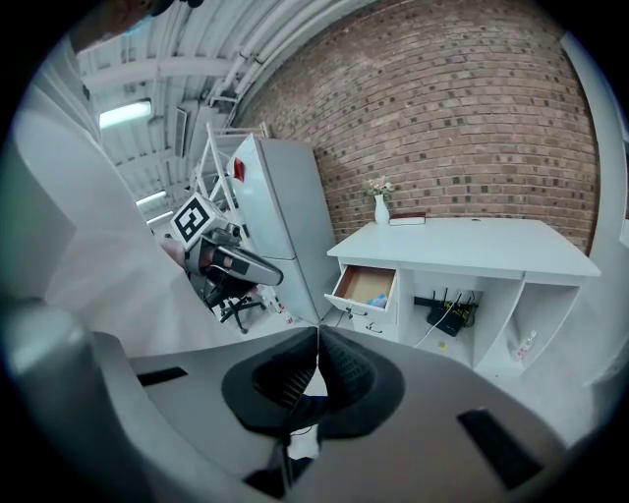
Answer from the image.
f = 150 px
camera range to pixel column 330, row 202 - 1.41 m
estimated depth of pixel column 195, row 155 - 2.29 m
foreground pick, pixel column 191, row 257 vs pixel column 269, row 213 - Pixel column 191, row 257
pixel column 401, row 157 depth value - 0.86 m
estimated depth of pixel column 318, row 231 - 1.31 m
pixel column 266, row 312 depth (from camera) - 1.72 m
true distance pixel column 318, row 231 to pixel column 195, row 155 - 3.25 m
